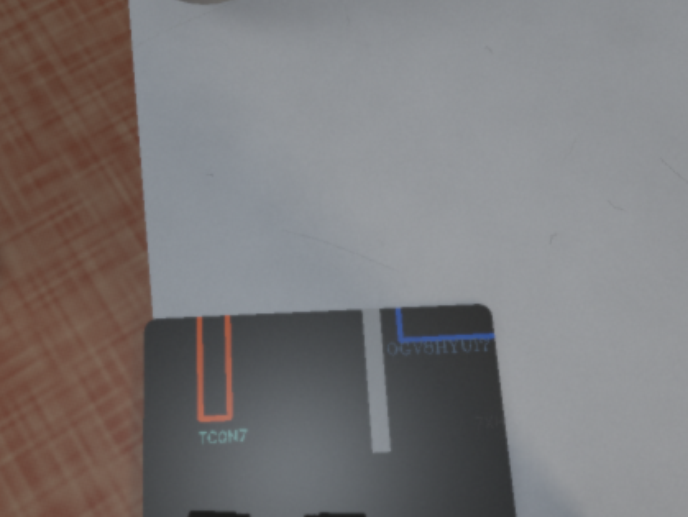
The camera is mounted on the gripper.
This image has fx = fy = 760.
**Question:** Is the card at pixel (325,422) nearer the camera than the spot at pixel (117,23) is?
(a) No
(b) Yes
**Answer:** b

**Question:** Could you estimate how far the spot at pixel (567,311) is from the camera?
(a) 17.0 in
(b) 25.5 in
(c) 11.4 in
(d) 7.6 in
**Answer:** d

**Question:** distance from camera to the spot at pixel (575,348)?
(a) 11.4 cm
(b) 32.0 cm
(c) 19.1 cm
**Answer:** c

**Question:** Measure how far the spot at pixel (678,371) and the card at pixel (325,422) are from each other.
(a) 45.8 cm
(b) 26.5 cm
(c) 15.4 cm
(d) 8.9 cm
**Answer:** d

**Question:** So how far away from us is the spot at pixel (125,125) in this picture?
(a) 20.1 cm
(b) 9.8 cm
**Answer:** a

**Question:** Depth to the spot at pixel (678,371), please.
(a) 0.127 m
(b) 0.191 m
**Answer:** b

